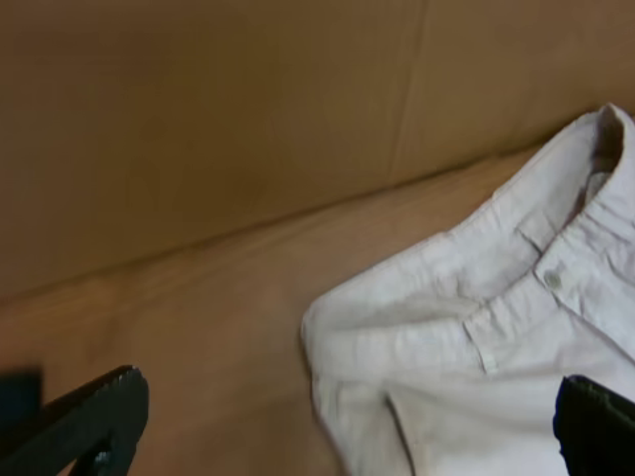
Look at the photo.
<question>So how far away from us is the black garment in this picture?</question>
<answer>There isn't a black garment in this view.</answer>
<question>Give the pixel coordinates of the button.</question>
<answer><550, 279></answer>
